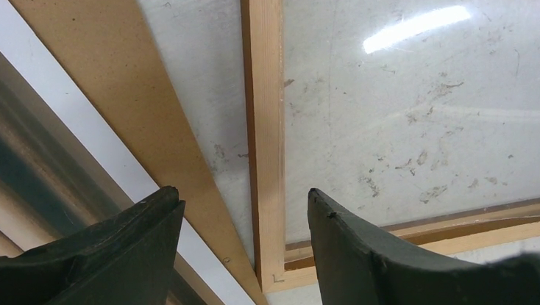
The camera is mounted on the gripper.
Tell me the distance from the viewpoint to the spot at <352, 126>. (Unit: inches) 7.7 inches
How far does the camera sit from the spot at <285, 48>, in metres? 0.169 metres
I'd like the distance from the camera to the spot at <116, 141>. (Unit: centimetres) 15.7 centimetres
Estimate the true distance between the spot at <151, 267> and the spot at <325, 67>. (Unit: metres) 0.134 metres
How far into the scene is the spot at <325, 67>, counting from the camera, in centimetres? 17.9 centimetres
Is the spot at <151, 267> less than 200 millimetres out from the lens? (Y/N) Y
